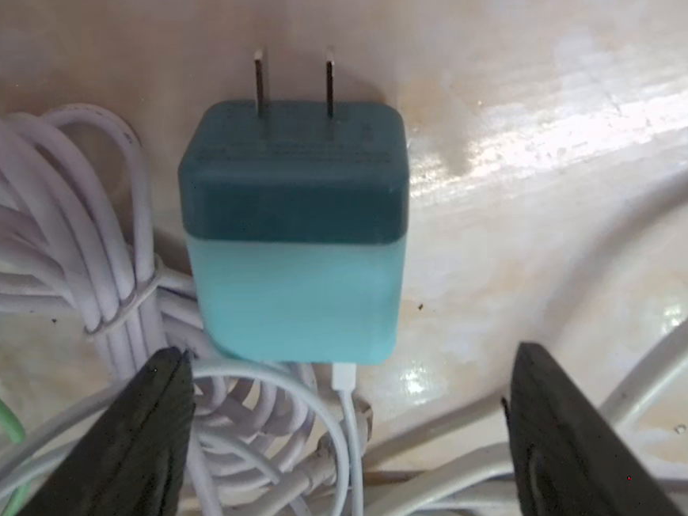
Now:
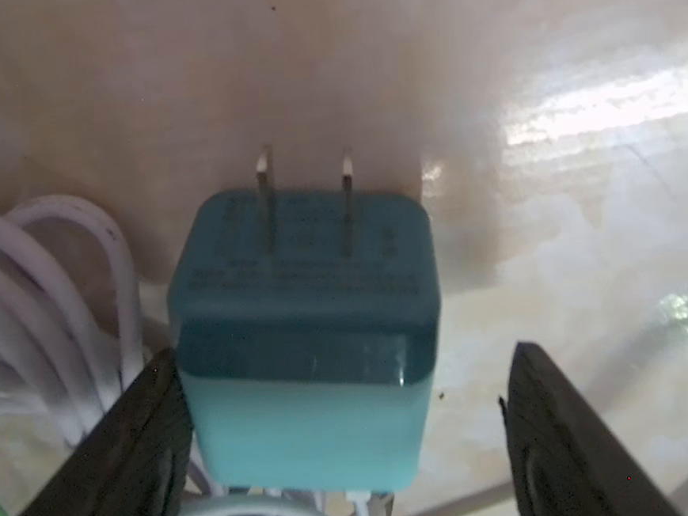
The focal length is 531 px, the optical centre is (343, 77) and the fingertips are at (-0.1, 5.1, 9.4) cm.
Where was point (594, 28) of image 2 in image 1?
out of view
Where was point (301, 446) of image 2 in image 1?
[291, 306]
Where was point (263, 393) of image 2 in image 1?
[258, 253]
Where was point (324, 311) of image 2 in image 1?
[311, 175]
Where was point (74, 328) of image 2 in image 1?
[97, 211]
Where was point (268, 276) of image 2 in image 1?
[263, 152]
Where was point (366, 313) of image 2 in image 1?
[347, 181]
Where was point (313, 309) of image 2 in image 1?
[301, 174]
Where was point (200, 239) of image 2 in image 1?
[205, 132]
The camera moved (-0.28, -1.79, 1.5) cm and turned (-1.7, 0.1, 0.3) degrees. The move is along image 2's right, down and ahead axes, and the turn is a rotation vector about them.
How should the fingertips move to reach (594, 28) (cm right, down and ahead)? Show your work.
Match in image 1: out of view, so can't triangulate
Estimated depth ≈ 8.2 cm
Right of the camera = (x - centre x) * depth / focal length = (594 - 343) * 8.2 / 531 = 3.9 cm
Down from the camera = (y - centre y) * depth / focal length = (28 - 77) * 8.2 / 531 = -0.8 cm
From the fingertips = (right, down, depth) - fingertips = (3.9, -0.8, 8.2) - (-0.1, 5.1, 9.4) = (4.0, -5.9, -1.2) cm
Is that point where the fingertips would close? no
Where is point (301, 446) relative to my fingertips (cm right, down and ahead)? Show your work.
Match in image 1: (291, 306)
Lens distortion: small
Corrected for the turn = (291, 306) rotated by (1.7, -0.1, -0.3) degrees = (292, 288)
Shift in y = 288 - 446 = -158 px
Pixels from centre = 288 - 77 = 211 px
Depth = (focal length * move down - pixels from centre * move ahead) / shift = (531 * (-1.79) - 211 * 1.5) / (-158) = (-950.49 - 316.5) / (-158) = -1266.99 / (-158) = 8.0 cm
Right of the camera ≈ -0.6 cm
Down from the camera ≈ 5.2 cm
From the fingertips = (right, down, depth) - fingertips = (-0.6, 5.2, 8.0) - (-0.1, 5.1, 9.4) = (-0.5, 0.1, -1.4) cm
Is that point where the fingertips would close? yes
